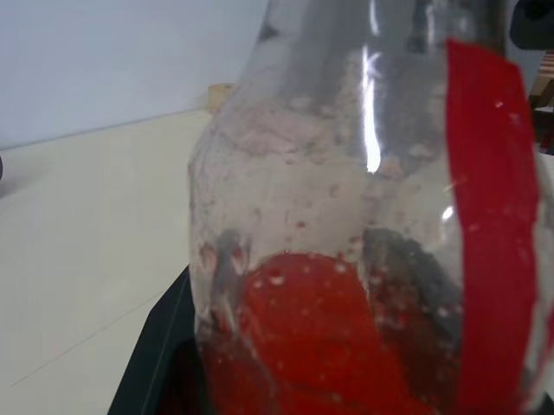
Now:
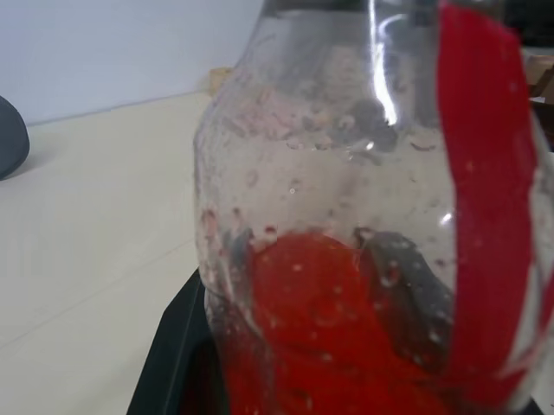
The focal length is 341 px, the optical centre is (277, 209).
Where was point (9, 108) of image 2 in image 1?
out of view
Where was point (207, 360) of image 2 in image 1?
on the gripper
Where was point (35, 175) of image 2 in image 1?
[9, 202]
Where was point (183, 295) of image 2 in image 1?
on the gripper
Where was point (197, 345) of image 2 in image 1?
on the gripper
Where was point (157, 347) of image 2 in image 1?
on the gripper
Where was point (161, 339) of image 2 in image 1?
on the gripper
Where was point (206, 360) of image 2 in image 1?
on the gripper
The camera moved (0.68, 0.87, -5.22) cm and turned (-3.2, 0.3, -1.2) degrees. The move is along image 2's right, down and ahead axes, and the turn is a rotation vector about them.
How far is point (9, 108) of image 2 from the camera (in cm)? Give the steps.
In image 1: out of view, so can't triangulate
Depth ≈ 37.4 cm
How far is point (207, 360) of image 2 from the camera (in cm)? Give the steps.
In image 1: it moves with the camera, so can't triangulate
Depth ≈ 6.4 cm
